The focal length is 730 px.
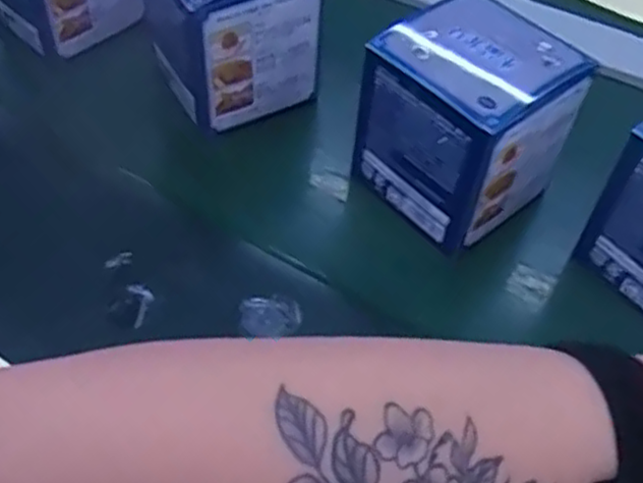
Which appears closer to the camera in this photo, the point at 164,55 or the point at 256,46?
the point at 256,46

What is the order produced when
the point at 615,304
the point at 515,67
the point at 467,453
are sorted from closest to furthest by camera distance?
the point at 467,453, the point at 515,67, the point at 615,304

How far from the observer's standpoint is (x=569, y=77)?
347 mm

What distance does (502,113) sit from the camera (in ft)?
1.075

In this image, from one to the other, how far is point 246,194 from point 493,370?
314 mm

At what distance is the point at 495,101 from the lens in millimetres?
329

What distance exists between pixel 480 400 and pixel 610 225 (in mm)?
205

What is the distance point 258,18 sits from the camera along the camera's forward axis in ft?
1.297

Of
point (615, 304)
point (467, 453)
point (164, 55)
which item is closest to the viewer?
point (467, 453)

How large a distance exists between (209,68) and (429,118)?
0.129 m

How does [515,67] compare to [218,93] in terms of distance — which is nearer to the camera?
[515,67]

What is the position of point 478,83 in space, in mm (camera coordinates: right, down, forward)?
(71, -72, 334)

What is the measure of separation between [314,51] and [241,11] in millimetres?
64

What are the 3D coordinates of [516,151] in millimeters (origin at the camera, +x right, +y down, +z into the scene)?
(92, -43, 350)

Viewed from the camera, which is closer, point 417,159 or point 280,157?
point 417,159

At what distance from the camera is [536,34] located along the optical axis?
0.364 meters

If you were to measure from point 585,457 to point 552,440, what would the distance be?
1.1 centimetres

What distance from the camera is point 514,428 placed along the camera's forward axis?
0.632 feet

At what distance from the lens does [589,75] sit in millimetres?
358

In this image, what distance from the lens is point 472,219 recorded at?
0.373 m

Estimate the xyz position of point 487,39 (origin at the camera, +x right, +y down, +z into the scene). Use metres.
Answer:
(0.081, -0.099, 0.358)

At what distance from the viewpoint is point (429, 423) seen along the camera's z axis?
18.1 cm

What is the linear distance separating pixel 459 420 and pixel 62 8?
0.383 metres
